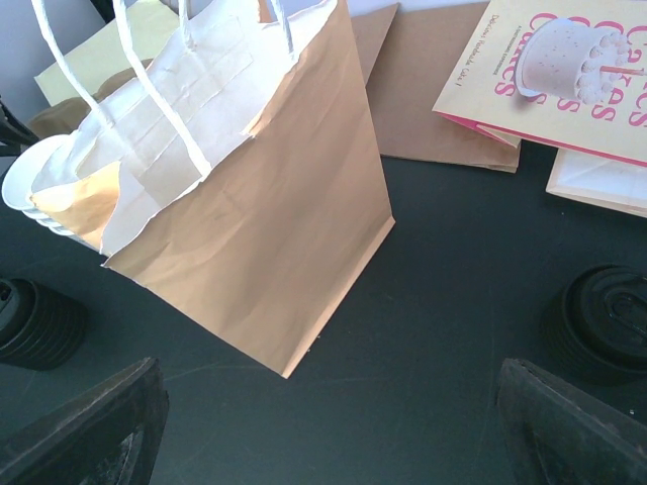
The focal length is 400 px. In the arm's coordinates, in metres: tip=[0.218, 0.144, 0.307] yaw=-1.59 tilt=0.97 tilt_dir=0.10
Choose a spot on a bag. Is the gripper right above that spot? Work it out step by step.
Bag: at (273, 222)
Going straight down, the gripper lands at: (386, 442)
Gap right in the image: about -0.056 m
Gap up in the image: about 0.123 m
Image right, in the arm's axes = (cos(yaw), sin(yaw)) = (cos(-1.59), sin(-1.59)) = (-0.019, -1.000)
Image up, in the arm's axes = (-sin(yaw), cos(yaw)) = (1.000, -0.019)
Move = gap right * image right + gap up * image up = -0.056 * (-0.019, -1.000) + 0.123 * (1.000, -0.019) = (0.124, 0.054) m
Goal = tip + move = (0.218, 0.144) + (0.124, 0.054) = (0.342, 0.198) m
Length of the move = sqrt(0.124^2 + 0.054^2) = 0.135 m
Lined up (within 0.02 m)? 0.135 >= 0.02, so no
